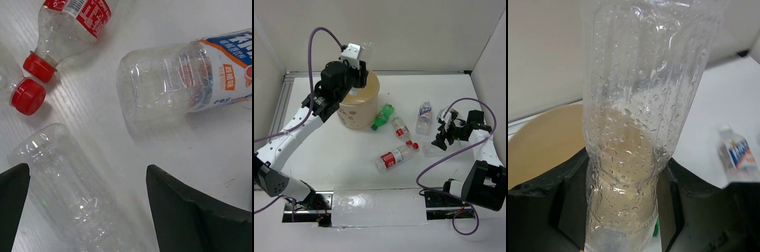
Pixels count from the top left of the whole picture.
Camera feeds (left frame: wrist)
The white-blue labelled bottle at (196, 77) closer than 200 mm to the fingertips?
Yes.
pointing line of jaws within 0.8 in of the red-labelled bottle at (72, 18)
No.
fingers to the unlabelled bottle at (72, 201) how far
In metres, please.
0.104 m.
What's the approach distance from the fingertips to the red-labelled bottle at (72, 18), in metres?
0.139 m.
